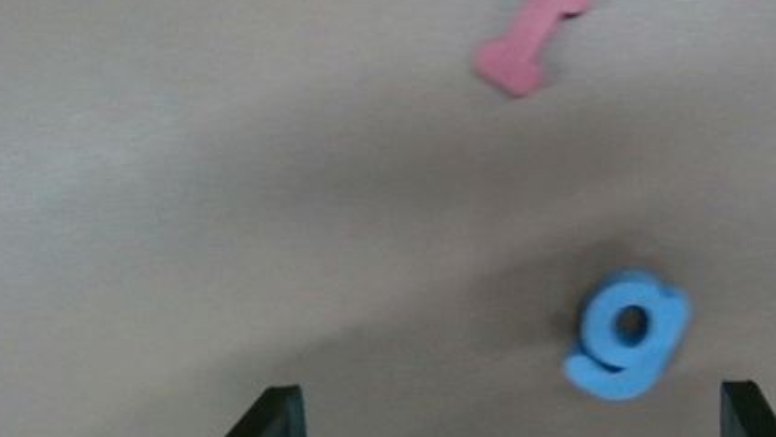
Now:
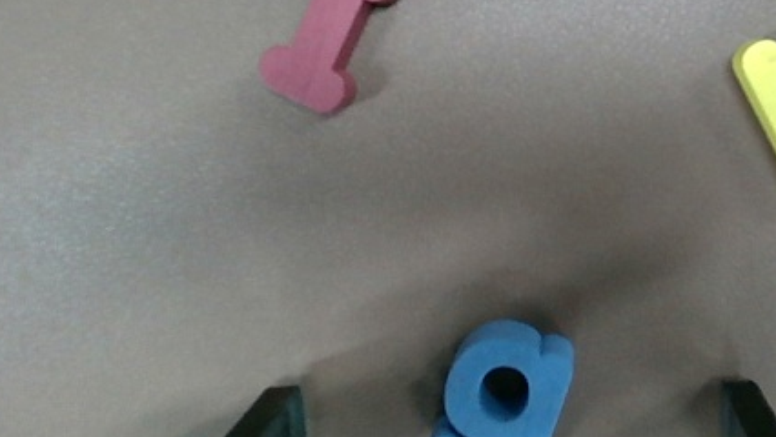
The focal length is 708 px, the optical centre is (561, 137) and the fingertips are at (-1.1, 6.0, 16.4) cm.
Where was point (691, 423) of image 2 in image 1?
[773, 362]
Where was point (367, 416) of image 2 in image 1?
[517, 336]
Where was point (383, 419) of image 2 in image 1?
[530, 339]
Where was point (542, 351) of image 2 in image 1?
[665, 296]
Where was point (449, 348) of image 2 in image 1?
[588, 289]
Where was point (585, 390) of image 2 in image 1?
[691, 330]
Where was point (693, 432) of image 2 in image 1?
[774, 369]
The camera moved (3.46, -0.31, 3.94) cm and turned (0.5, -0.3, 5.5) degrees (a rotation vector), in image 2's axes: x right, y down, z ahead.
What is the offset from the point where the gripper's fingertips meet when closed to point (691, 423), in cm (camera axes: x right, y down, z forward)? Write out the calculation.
In image 1: (773, 362)
Lens distortion: small
With the camera's turn undone = (773, 362) rotated by (-0.5, 0.3, -5.5) degrees = (799, 348)
Parallax in x = 799 - 691 = 108 px
Pixels from centre = 799 - 561 = 238 px
Depth = (focal length * move right - pixels from centre * move ahead) / parallax = (708 * 3.46 - 238 * 3.94) / 108 = (2449.68 - 937.72) / 108 = 1511.96 / 108 = 14.0 cm
Right of the camera = (x - centre x) * depth / focal length = (691 - 561) * 14.0 / 708 = 2.6 cm
Down from the camera = (y - centre y) * depth / focal length = (423 - 137) * 14.0 / 708 = 5.7 cm
Offset = (right, down, depth) - fingertips = (2.6, 5.7, 14.0) - (-1.1, 6.0, 16.4) = (3.7, -0.3, -2.4) cm
Is that point where the fingertips would close? maybe
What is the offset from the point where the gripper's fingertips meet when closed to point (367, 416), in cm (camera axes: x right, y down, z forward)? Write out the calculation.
In image 1: (517, 336)
Lens distortion: small
With the camera's turn undone = (517, 336) rotated by (-0.5, 0.3, -5.5) degrees = (540, 346)
Parallax in x = 540 - 367 = 173 px
Pixels from centre = 540 - 561 = -21 px
Depth = (focal length * move right - pixels from centre * move ahead) / parallax = (708 * 3.46 - (-21) * 3.94) / 173 = (2449.68 - (-82.74)) / 173 = 2532.42 / 173 = 14.6 cm
Right of the camera = (x - centre x) * depth / focal length = (367 - 561) * 14.6 / 708 = -4.0 cm
Down from the camera = (y - centre y) * depth / focal length = (416 - 137) * 14.6 / 708 = 5.8 cm
Offset = (right, down, depth) - fingertips = (-4.0, 5.8, 14.6) - (-1.1, 6.0, 16.4) = (-2.9, -0.2, -1.8) cm
Is that point where the fingertips would close? maybe
